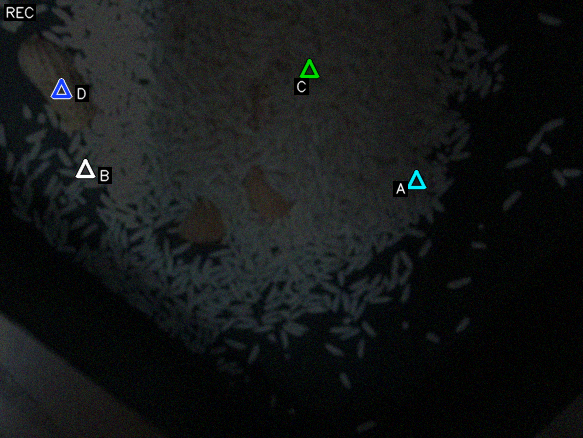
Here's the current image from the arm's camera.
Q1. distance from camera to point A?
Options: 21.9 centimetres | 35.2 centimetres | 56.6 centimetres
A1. 21.9 centimetres

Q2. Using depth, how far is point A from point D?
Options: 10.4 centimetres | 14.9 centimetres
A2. 10.4 centimetres

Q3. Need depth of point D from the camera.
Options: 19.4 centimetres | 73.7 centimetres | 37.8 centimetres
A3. 19.4 centimetres

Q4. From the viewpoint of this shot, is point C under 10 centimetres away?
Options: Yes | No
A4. No

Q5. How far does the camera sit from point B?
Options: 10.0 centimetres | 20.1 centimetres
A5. 20.1 centimetres

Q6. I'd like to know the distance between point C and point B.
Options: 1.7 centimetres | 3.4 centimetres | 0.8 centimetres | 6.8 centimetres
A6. 6.8 centimetres

